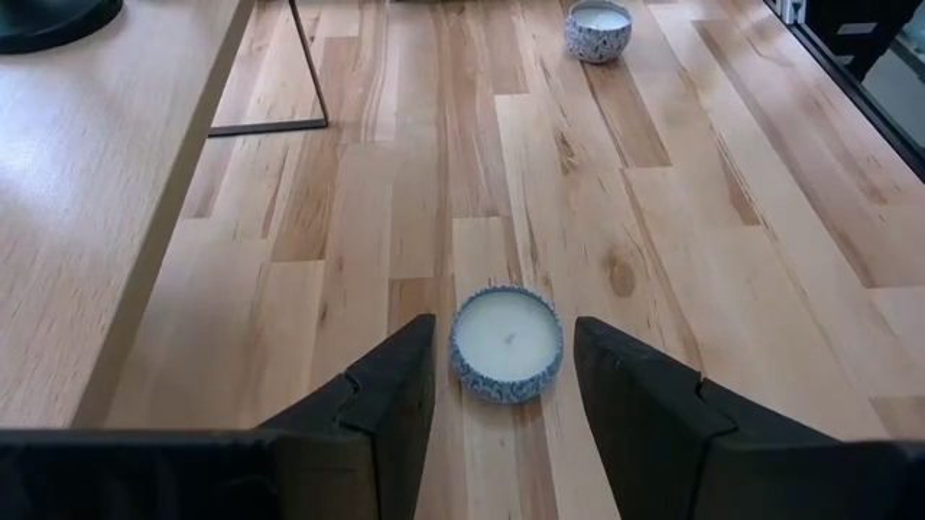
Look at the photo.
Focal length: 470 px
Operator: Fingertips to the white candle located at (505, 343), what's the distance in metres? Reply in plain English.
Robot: From the fingertips, the distance to the white candle located at (505, 343) comes to 0.15 metres.
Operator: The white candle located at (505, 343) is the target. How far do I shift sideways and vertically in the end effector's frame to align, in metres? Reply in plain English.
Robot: The sideways and vertical offset from the gripper's axis to the white candle located at (505, 343) is 0.01 metres right and 0.07 metres down.
